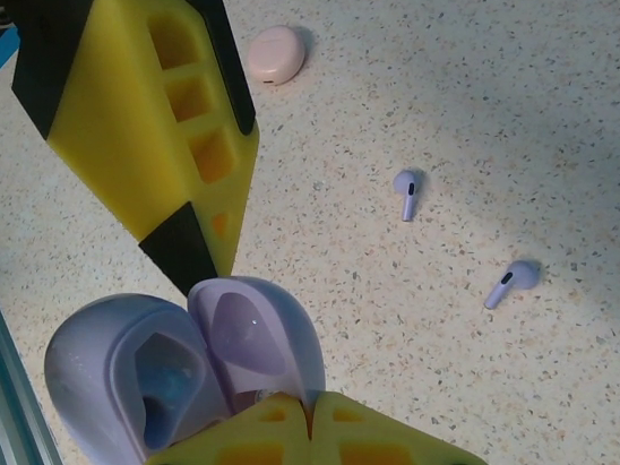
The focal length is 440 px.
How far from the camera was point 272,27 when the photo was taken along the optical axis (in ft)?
1.19

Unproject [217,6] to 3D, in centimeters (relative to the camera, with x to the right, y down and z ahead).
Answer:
(-2.1, -5.2, 10.2)

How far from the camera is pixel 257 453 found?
0.07 metres

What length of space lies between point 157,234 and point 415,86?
0.26 meters

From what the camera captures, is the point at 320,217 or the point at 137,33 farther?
the point at 320,217

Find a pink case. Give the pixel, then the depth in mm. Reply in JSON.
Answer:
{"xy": [277, 53], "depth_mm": 350}

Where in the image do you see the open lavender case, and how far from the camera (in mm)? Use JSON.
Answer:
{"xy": [135, 385], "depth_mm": 83}

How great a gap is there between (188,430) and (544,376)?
8.07 inches

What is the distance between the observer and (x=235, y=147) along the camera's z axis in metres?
0.10

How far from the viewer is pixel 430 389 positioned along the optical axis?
0.25m

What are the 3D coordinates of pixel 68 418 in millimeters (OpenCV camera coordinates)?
(-49, 38, 87)

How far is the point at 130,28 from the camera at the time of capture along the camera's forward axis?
3.25 inches

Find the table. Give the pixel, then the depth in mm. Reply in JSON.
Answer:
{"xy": [575, 112], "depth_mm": 268}

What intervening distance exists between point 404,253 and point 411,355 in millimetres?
63

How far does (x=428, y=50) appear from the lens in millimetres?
322

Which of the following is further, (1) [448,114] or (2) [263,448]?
(1) [448,114]

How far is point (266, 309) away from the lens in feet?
0.27

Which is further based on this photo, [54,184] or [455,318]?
[54,184]

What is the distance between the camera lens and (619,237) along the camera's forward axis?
23.7cm
